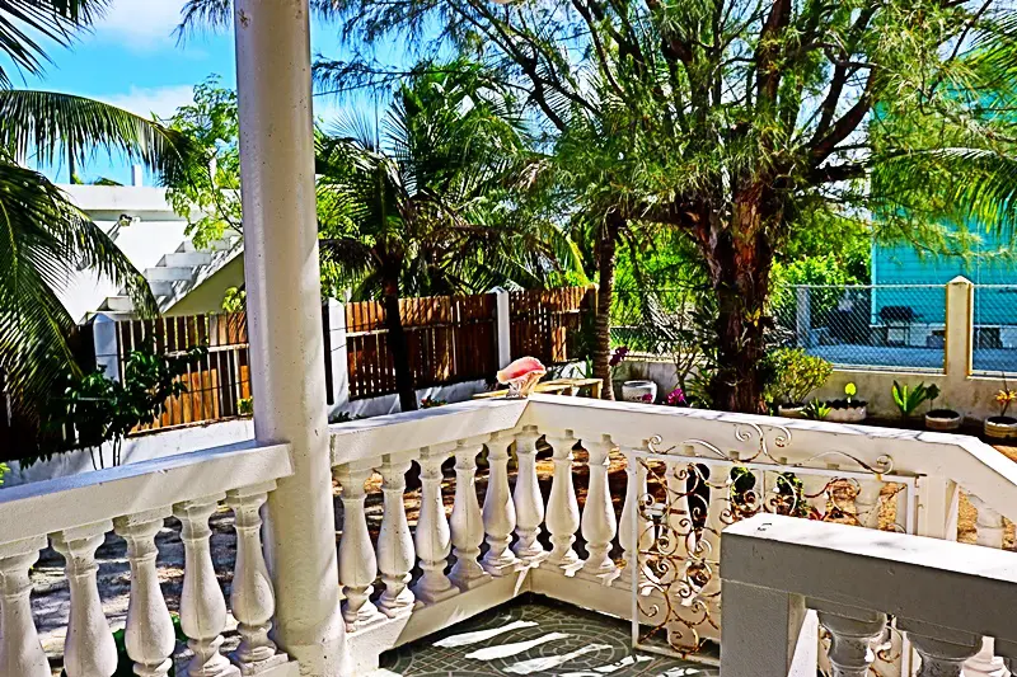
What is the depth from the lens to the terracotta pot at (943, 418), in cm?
976.6
